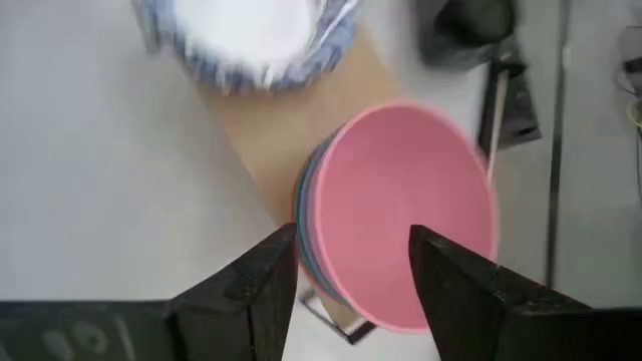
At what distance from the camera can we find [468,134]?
22.72 inches

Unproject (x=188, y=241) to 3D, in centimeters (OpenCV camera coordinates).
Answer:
(-17.0, 7.4, 40.9)

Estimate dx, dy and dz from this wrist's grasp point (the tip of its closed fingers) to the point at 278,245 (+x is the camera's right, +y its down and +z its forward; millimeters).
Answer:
(-22, -2, -22)

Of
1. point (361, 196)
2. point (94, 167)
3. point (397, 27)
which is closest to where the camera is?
point (361, 196)

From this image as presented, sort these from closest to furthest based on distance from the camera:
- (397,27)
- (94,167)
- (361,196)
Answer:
1. (361,196)
2. (94,167)
3. (397,27)

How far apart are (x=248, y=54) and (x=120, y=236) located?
0.278 meters

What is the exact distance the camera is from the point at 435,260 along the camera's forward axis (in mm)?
86

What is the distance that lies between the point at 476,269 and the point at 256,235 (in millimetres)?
389

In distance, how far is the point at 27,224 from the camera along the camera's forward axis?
1.148ft

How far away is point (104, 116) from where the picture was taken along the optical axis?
380 millimetres

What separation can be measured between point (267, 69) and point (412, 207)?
16.3 cm

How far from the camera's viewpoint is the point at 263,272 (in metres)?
0.071

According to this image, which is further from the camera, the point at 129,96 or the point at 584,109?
the point at 584,109

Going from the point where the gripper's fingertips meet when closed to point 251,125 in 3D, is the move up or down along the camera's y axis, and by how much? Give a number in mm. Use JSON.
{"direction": "up", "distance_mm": 69}

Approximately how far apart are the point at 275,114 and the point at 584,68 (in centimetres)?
80.4

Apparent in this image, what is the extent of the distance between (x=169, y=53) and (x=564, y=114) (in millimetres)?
783

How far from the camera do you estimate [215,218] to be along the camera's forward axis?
42.3 cm

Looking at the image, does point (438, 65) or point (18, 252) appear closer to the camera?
point (18, 252)

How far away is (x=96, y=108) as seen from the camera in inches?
14.84

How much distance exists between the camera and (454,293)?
7.6 cm

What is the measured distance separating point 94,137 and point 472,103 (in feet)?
1.915

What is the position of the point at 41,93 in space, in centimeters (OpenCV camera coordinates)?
(-31.1, -9.8, 35.7)

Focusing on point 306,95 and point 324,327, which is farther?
point 324,327

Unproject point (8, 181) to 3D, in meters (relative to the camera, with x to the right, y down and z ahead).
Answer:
(-0.336, -0.001, 0.345)

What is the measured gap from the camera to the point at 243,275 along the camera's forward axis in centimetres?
6.9

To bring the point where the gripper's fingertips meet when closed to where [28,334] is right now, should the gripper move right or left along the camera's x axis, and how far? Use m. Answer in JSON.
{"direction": "left", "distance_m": 0.044}

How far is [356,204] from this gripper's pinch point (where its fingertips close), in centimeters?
16.1
